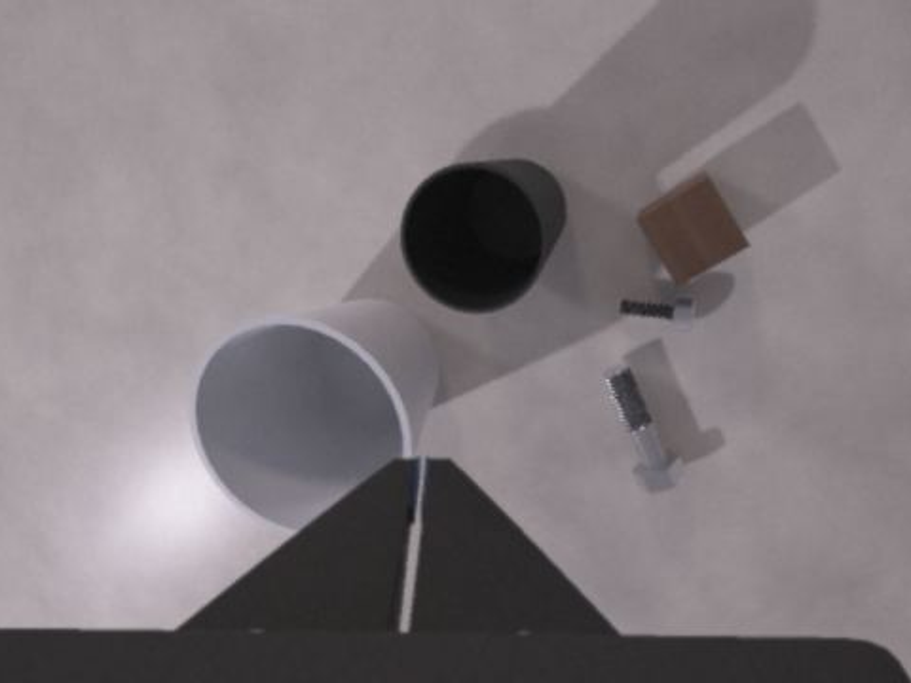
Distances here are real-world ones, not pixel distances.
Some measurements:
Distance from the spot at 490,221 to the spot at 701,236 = 9 centimetres
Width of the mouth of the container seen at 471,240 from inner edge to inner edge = 5 centimetres
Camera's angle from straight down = 23°
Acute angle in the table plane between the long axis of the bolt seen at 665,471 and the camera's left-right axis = 64°
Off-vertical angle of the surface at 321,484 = 10°
